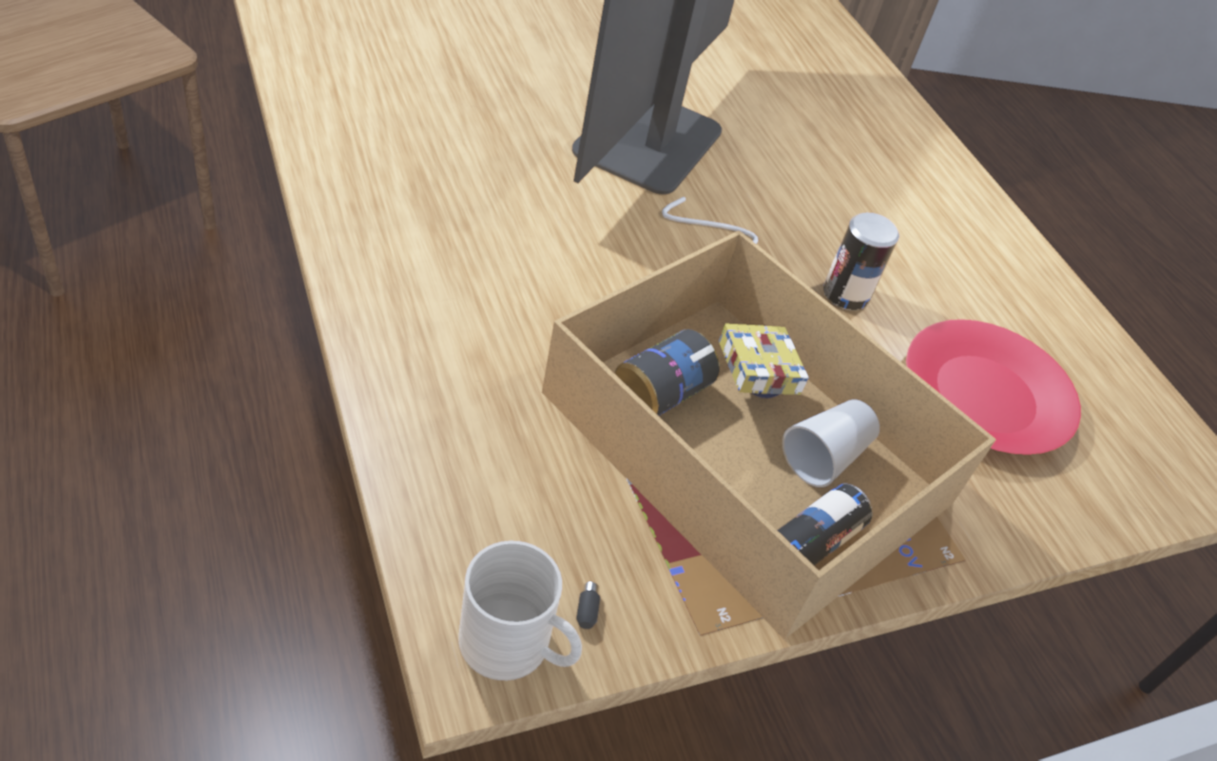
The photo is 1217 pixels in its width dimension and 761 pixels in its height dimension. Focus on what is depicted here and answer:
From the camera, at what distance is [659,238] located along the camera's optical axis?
59.76 inches

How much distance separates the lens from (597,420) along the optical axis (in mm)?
1224

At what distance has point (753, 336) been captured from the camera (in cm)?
128.5

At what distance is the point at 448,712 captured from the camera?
1.013 meters

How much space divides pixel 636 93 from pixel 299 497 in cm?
111.8

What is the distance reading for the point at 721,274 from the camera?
140.0 centimetres

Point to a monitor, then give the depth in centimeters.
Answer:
[641,79], 148.3 centimeters

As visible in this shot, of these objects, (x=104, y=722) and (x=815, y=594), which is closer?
(x=815, y=594)

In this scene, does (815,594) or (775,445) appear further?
(775,445)

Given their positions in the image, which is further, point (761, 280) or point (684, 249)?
point (684, 249)

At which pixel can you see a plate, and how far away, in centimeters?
[998, 383], 142.5 centimeters

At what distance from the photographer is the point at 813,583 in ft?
3.431

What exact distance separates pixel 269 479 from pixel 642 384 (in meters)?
1.191

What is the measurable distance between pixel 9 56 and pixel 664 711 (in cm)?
181.7

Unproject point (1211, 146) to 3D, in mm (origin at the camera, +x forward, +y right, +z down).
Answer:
(3637, 2004, -775)

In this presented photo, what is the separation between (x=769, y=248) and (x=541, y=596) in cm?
68.5

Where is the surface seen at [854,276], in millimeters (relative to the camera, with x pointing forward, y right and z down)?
(1433, 322, -136)

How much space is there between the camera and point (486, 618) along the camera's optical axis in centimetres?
97.0

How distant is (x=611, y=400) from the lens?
46.58 inches
